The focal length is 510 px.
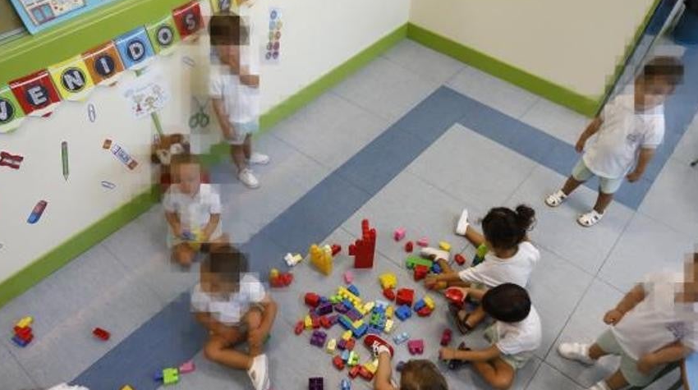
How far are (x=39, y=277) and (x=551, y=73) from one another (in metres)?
3.97

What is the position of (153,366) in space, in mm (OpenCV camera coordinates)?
(-1021, 899, 2651)

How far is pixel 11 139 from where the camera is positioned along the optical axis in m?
2.45

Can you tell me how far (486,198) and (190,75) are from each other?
2.10 m

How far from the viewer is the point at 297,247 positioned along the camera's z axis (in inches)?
126

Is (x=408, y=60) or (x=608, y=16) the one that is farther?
(x=408, y=60)

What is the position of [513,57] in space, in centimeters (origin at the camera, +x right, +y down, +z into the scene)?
(139, -116, 433)

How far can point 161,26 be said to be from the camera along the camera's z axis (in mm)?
2715

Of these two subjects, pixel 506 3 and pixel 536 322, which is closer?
pixel 536 322

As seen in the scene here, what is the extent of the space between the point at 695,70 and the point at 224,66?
14.3 feet

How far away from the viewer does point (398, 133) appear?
13.1ft

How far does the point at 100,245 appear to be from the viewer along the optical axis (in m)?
3.18

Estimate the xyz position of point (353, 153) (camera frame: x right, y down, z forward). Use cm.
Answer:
(3, -31, 381)

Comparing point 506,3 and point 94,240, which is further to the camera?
point 506,3

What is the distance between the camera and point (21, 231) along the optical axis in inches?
109

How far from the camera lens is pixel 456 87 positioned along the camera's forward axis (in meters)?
4.43

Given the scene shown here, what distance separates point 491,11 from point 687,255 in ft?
8.97

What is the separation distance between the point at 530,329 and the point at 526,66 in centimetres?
263

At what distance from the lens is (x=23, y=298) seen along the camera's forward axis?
293cm

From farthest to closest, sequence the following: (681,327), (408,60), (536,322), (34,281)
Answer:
(408,60) → (34,281) → (536,322) → (681,327)

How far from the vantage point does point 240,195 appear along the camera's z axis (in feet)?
11.5

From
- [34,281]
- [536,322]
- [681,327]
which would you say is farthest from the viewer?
[34,281]

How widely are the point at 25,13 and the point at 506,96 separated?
347 cm
